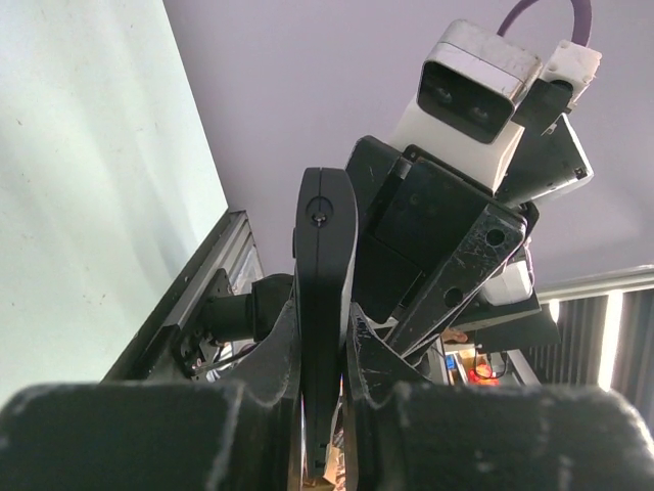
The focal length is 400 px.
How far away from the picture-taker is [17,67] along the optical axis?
0.305m

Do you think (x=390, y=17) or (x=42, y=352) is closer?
(x=42, y=352)

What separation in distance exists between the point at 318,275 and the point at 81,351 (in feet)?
1.053

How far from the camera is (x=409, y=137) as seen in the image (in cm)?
20.6

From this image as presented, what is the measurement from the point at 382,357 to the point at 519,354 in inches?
204.71

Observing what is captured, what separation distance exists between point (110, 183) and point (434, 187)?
33.9 centimetres

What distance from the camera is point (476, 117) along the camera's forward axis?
17.5 cm

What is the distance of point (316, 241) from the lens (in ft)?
0.285

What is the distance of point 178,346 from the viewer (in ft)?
1.500

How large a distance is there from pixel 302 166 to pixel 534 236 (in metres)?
0.488

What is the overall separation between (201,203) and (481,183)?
0.496 meters

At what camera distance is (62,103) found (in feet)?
1.133

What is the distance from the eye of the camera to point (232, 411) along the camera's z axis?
36mm

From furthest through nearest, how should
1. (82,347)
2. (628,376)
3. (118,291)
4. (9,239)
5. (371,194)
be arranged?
(628,376), (118,291), (82,347), (9,239), (371,194)

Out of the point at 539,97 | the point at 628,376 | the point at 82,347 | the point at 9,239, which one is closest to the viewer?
the point at 539,97

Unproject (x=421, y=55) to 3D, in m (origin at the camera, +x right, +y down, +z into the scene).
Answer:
(0.152, -0.322, 0.662)

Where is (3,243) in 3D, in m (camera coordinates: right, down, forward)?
(-0.222, -0.003, 0.269)

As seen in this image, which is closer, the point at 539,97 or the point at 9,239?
the point at 539,97

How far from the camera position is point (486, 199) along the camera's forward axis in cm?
18.7

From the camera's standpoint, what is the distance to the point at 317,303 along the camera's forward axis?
87 mm

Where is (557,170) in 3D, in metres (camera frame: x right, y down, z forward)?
(0.134, -0.046, 0.233)

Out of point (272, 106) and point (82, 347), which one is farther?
point (272, 106)

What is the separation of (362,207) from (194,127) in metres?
0.522
